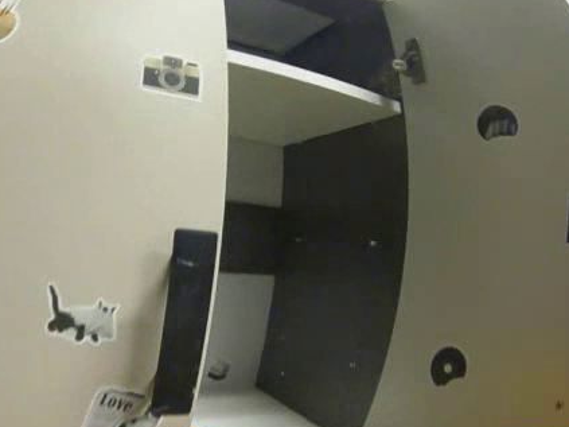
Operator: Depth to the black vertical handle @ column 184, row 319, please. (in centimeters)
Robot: About 26.7 cm.
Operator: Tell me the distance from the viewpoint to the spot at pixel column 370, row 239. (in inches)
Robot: About 20.8 in.
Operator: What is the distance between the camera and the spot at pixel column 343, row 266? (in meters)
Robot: About 0.565 m.
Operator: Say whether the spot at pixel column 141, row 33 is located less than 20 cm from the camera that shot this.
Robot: No.
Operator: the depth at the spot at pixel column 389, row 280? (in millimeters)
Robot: About 488 mm.
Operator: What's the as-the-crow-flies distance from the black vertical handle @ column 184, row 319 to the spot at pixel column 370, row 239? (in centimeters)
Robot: About 31.4 cm.
